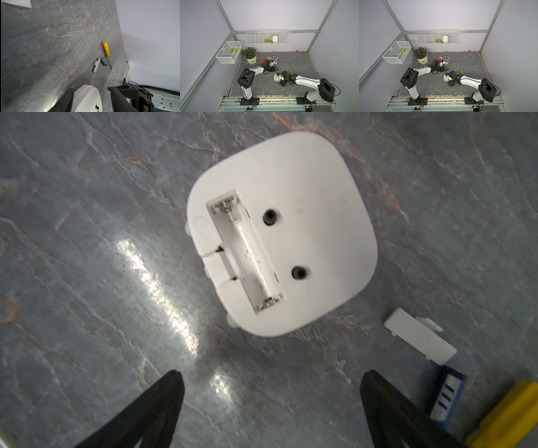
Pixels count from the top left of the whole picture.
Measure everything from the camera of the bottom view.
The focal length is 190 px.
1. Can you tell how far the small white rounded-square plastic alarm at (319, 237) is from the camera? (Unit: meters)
I'd say 0.097 meters.
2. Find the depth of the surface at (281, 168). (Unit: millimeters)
Somewhere near 95 millimeters.
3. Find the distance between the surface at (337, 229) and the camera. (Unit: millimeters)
It's 98 millimeters away.
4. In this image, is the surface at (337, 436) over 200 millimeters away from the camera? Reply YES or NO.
NO
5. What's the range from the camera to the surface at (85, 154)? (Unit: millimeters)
Looks like 122 millimeters.
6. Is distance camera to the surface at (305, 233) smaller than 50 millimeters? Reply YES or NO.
NO
